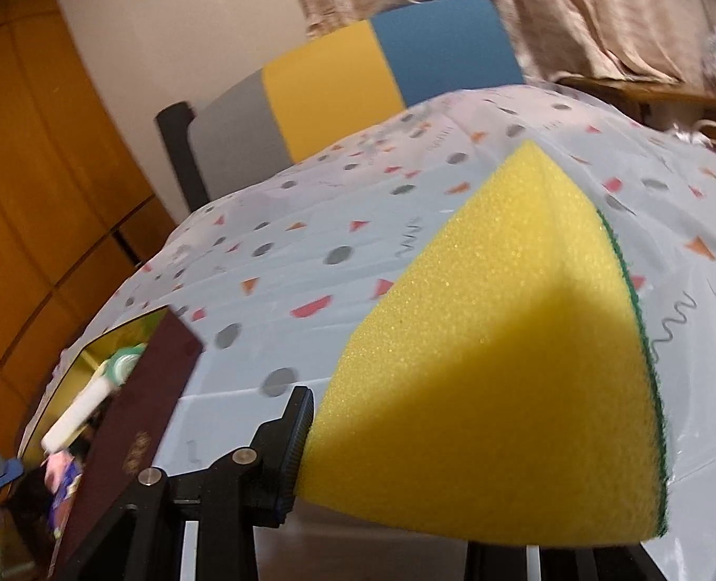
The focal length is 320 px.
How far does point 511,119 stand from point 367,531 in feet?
1.60

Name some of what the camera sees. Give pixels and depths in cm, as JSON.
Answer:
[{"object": "counter", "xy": [362, 238], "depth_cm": 33.7}]

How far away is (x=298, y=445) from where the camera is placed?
0.275 ft

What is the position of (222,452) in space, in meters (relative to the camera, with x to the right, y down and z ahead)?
(-0.091, 0.106, 0.180)

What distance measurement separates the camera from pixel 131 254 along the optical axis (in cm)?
119.0

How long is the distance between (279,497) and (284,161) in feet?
3.39

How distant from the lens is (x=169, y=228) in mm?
1444

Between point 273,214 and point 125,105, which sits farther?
point 125,105

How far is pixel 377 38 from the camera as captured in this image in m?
0.73

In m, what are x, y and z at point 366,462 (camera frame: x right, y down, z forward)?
(0.002, 0.039, 0.067)

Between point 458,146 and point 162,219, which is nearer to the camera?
point 458,146

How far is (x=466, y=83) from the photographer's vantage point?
2.413ft

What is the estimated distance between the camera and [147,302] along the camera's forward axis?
482 mm

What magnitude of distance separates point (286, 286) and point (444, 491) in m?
0.28

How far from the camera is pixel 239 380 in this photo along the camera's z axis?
0.23 m

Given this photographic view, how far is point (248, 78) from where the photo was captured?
2.884ft

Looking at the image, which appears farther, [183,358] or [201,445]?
[183,358]

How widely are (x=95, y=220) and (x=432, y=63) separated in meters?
1.39
